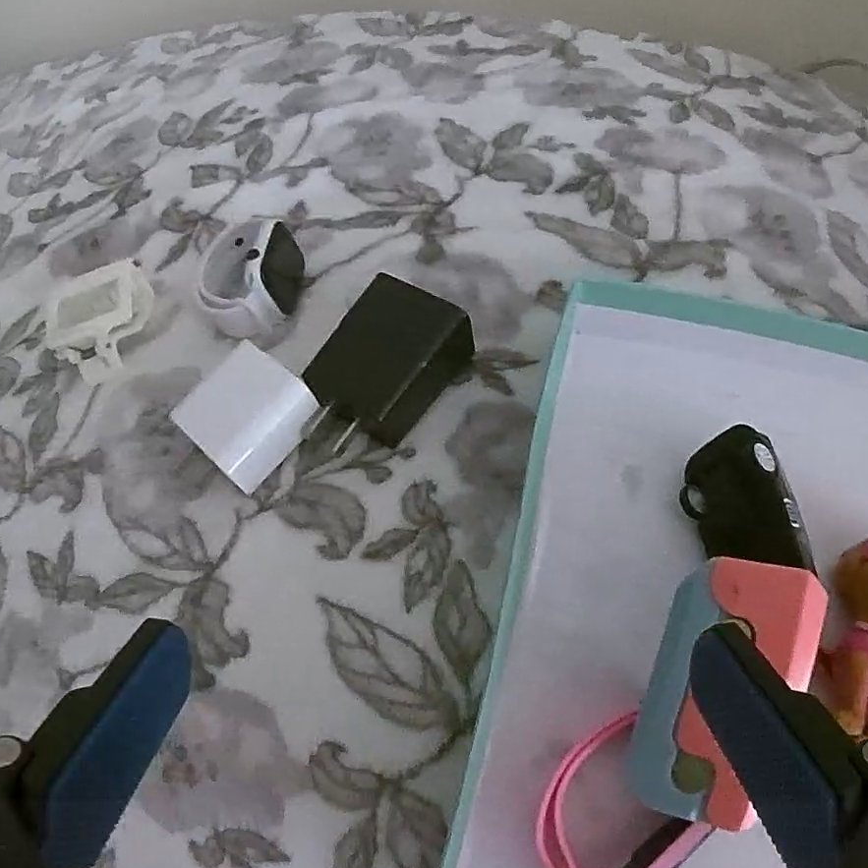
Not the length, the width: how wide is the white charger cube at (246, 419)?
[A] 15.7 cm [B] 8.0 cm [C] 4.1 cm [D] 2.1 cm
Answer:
[C]
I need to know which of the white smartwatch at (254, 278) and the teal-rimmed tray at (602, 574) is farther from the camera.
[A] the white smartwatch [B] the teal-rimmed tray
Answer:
[A]
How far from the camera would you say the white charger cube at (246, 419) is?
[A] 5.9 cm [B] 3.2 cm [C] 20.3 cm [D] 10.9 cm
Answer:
[C]
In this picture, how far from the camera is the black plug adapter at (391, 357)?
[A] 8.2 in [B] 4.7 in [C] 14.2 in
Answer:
[A]
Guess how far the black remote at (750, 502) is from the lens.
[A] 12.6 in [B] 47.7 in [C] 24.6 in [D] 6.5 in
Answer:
[D]
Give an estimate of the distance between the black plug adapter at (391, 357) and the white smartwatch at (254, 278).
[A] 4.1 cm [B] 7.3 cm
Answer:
[B]
